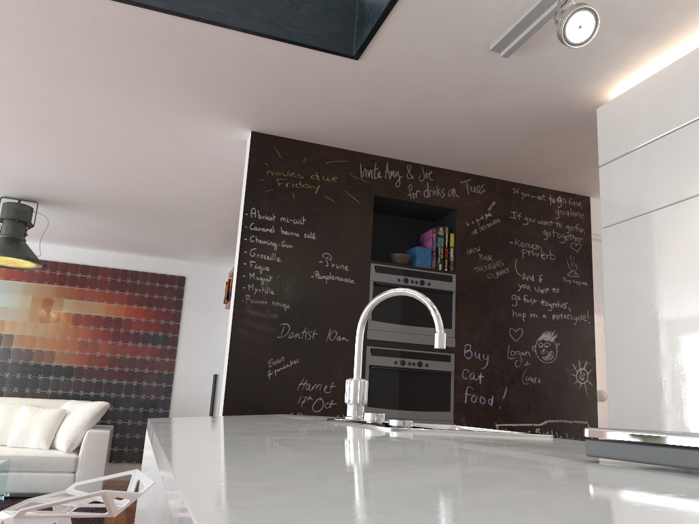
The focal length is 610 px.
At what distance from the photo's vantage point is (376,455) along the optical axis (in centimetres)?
84

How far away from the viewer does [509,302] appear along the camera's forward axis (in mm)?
3964

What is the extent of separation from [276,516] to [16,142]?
4257mm

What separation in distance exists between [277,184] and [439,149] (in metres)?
1.02

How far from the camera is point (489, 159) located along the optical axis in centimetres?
382

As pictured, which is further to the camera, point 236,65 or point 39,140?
point 39,140

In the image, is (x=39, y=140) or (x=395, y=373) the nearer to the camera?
(x=395, y=373)

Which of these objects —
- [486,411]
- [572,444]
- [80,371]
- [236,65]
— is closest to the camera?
[572,444]

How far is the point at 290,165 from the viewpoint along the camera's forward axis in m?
3.65

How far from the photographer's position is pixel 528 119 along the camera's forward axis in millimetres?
3266

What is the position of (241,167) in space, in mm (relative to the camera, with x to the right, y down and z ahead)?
(-750, -655, 4195)

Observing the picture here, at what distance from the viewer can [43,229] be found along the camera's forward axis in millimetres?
6177

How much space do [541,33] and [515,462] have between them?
2226mm

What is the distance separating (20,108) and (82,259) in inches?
146

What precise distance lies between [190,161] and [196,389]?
145 inches

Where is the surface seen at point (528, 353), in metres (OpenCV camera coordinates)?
(1.17, 0.60, 3.94)

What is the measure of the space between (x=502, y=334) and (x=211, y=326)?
4256mm

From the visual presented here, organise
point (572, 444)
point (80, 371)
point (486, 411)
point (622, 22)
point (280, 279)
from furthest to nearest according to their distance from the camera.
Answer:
point (80, 371)
point (486, 411)
point (280, 279)
point (622, 22)
point (572, 444)

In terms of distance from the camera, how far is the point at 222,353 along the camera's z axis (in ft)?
23.6

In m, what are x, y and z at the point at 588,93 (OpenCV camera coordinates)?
(1.18, -0.83, 2.98)

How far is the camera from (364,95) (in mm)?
3117

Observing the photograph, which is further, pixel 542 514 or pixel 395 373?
pixel 395 373

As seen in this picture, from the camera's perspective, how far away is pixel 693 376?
2.27 meters
